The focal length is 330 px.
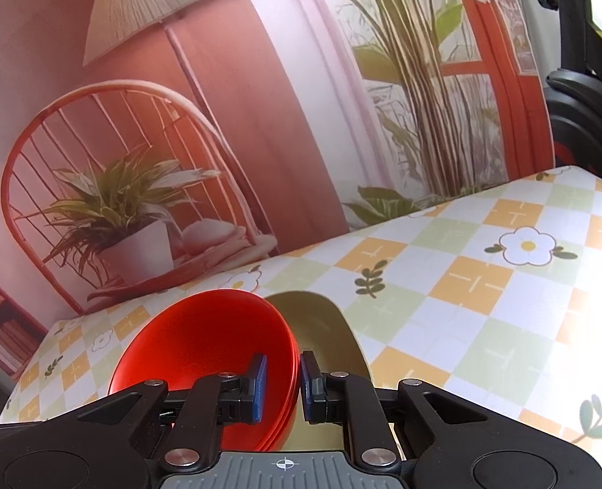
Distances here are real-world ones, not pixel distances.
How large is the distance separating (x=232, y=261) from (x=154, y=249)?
0.133 meters

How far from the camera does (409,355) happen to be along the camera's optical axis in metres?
0.219

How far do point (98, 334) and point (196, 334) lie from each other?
0.343 m

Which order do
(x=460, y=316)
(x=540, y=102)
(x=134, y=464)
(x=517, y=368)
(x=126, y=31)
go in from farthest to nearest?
(x=540, y=102)
(x=126, y=31)
(x=460, y=316)
(x=517, y=368)
(x=134, y=464)

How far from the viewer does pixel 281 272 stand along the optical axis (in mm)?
371

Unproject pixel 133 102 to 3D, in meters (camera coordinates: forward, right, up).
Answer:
(0.379, -0.219, 0.198)

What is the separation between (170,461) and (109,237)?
1.737 ft

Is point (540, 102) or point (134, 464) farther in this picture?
point (540, 102)

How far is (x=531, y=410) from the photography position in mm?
147

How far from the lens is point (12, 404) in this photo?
1.140ft

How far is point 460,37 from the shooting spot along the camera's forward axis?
1.218 feet

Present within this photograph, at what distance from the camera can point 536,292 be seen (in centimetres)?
21.1

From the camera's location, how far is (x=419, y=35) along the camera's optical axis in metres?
0.371

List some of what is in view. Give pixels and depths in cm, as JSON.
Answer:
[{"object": "olive plate", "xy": [323, 330], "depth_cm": 23.1}, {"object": "red bowls", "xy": [207, 348], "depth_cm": 18.7}]

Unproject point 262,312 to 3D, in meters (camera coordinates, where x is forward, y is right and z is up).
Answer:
(0.162, -0.019, -0.034)

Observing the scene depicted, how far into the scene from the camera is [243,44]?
1.205 feet

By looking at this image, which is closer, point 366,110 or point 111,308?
point 366,110

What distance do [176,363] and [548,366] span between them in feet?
0.781
